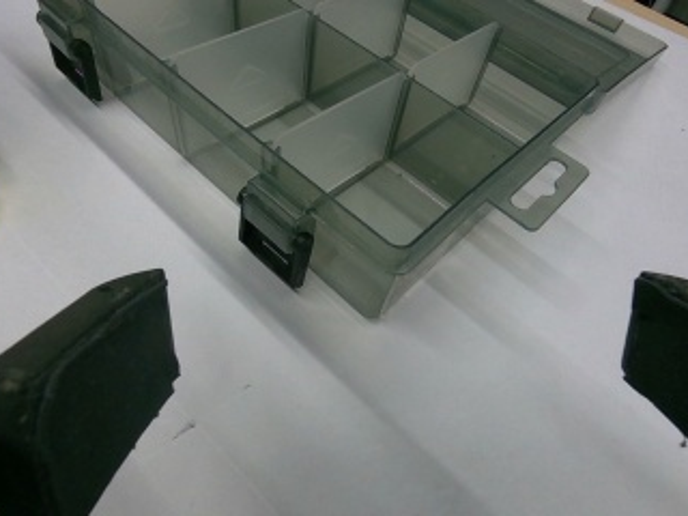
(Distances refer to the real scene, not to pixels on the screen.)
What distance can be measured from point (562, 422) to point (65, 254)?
0.539 feet

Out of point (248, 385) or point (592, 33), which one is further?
point (592, 33)

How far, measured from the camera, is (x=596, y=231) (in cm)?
19.1

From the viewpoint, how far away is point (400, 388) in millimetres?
140

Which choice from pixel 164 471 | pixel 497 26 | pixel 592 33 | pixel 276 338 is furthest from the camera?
pixel 592 33

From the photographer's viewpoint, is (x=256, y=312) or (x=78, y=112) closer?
(x=256, y=312)

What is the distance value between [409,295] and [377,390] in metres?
0.036

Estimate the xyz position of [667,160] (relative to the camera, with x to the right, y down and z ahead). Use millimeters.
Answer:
(161, -49, 226)

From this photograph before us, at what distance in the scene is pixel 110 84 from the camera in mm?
191

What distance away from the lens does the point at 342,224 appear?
0.409ft

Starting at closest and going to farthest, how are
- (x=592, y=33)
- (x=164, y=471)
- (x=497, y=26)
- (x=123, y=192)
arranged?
(x=164, y=471) < (x=123, y=192) < (x=497, y=26) < (x=592, y=33)

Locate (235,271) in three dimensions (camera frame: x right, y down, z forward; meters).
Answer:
(-0.036, 0.005, 0.156)

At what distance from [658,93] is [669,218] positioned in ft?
0.340

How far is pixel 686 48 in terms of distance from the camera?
298mm

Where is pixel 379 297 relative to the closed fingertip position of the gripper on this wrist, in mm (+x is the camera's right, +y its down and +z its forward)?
(-2, 5, 25)

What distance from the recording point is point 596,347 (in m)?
0.158

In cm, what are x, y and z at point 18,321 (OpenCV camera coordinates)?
(-9.4, 1.8, 13.7)

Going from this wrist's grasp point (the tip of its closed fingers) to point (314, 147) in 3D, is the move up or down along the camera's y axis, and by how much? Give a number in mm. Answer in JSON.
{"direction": "up", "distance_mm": 42}

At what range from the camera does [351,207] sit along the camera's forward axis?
17.8 centimetres

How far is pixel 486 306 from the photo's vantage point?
161 mm

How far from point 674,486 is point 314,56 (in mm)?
194

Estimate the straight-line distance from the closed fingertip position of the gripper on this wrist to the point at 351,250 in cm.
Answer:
2.2

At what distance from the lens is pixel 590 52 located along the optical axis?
27.2cm

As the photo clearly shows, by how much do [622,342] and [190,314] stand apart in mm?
146

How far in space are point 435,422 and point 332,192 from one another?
0.297ft

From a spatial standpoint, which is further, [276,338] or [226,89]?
[226,89]

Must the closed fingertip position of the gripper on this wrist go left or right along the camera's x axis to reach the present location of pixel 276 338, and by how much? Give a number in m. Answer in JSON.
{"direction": "left", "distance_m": 0.033}
